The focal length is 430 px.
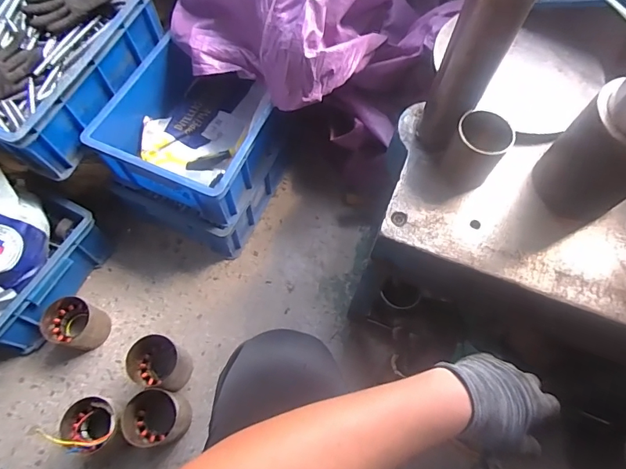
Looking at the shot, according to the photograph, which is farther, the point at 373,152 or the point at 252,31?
the point at 373,152

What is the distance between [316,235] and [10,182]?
0.611 meters

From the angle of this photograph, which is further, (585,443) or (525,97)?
(585,443)

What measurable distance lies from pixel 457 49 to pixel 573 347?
25.71 inches

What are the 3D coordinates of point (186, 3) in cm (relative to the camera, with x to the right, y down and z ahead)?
(-25.9, -47.2, 86.9)

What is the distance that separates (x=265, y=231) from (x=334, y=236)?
0.168 metres

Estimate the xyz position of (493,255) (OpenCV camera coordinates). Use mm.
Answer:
(234, 27, 544)

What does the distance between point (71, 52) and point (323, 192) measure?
0.651m

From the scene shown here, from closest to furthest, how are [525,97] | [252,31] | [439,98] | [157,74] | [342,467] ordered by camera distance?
[342,467] < [439,98] < [525,97] < [252,31] < [157,74]

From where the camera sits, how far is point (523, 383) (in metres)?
0.446

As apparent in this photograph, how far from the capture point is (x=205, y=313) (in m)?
0.959

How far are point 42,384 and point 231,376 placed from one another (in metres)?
0.625

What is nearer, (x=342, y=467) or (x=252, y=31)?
(x=342, y=467)

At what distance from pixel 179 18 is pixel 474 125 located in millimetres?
673

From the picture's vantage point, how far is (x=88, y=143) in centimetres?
76.6

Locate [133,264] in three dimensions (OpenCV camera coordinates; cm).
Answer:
(-41.8, 6.9, 100.8)

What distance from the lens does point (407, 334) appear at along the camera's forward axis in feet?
2.781

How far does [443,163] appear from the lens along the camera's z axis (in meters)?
0.584

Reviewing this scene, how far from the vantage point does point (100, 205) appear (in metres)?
0.986

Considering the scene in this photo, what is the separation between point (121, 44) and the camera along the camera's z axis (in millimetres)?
808

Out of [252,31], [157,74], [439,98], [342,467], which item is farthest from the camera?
[157,74]

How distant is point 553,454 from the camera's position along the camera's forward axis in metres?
0.838

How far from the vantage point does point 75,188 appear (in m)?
0.911
